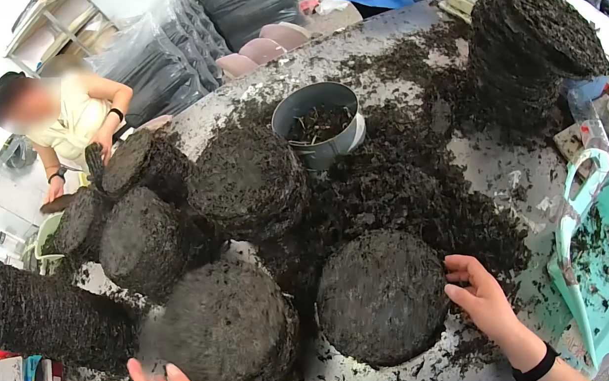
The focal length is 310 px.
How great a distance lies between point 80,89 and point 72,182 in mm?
1085

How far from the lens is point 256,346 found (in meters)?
0.36

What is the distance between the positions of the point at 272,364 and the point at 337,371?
0.14m

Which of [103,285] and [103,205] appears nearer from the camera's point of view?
[103,205]

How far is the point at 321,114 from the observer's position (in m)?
0.75

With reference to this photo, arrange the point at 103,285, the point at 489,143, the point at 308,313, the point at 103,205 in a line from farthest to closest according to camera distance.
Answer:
the point at 103,285 → the point at 103,205 → the point at 489,143 → the point at 308,313

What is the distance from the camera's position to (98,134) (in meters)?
0.93

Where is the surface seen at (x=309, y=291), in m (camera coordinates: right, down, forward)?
(0.011, 0.180, 0.528)

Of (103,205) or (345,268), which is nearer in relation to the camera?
(345,268)

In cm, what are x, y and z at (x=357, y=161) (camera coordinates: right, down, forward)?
(10.7, -6.1, 61.8)

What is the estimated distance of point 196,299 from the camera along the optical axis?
421 millimetres

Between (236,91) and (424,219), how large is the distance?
750 millimetres

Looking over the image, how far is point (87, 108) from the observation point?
3.181 ft

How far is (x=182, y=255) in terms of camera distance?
1.876 ft

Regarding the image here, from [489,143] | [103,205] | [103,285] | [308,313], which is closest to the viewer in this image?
[308,313]

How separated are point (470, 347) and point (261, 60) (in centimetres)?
142.0

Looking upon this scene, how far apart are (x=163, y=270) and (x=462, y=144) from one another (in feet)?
2.19

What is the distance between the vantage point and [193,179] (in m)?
0.56

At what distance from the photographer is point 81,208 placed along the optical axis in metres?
0.69

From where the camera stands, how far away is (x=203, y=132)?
0.93 m

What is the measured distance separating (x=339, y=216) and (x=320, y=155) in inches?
6.26

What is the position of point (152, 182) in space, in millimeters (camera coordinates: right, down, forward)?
(-372, -30, 691)
